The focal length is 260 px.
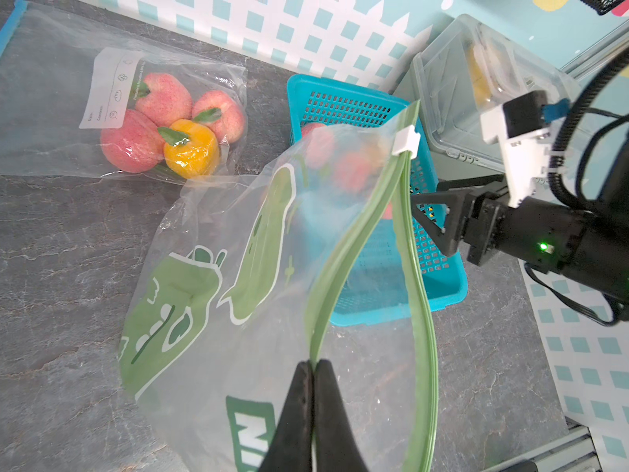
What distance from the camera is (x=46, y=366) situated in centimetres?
27.9

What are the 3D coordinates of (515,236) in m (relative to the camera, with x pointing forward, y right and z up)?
(0.249, 0.189, -0.001)

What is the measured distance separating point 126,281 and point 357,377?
0.347 meters

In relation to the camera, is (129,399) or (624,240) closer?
(624,240)

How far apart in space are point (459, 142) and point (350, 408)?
0.462 m

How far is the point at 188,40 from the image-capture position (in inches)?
18.14

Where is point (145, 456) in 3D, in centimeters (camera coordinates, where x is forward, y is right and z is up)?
(29.1, -18.3, -22.3)

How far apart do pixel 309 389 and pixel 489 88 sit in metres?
0.525

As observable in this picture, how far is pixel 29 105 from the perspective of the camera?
0.334 metres

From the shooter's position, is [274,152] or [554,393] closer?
[274,152]

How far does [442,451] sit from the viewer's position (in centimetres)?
43.6

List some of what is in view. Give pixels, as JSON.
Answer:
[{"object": "zip-top bag", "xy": [259, 266]}, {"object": "white slider", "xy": [405, 141]}]

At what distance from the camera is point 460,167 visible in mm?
544

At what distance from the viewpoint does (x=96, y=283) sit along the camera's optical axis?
314mm

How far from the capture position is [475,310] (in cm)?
55.9

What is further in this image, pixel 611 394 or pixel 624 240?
pixel 611 394

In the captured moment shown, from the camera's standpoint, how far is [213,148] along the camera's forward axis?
1.160 feet

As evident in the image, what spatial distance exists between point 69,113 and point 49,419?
0.344 meters
